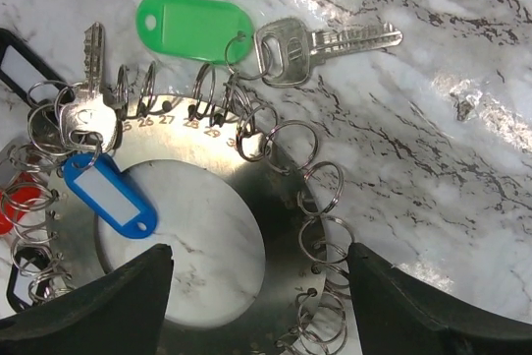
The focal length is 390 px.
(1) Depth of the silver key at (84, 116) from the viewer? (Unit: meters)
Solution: 0.168 m
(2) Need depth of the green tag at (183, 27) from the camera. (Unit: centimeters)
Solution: 15.1 cm
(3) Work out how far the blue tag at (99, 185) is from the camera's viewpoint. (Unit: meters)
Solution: 0.175 m
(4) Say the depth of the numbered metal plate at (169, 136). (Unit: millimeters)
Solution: 167 mm
